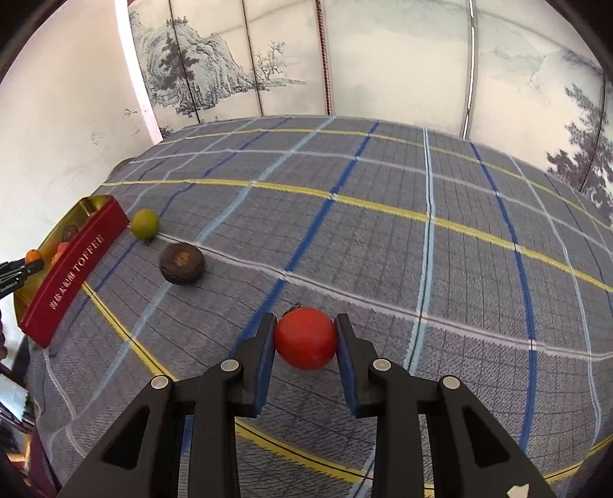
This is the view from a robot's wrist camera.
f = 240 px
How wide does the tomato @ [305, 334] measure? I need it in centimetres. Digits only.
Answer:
3.1
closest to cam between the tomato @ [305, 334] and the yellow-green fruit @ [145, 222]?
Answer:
tomato
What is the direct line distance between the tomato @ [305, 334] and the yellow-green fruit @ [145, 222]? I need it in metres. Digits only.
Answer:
0.222
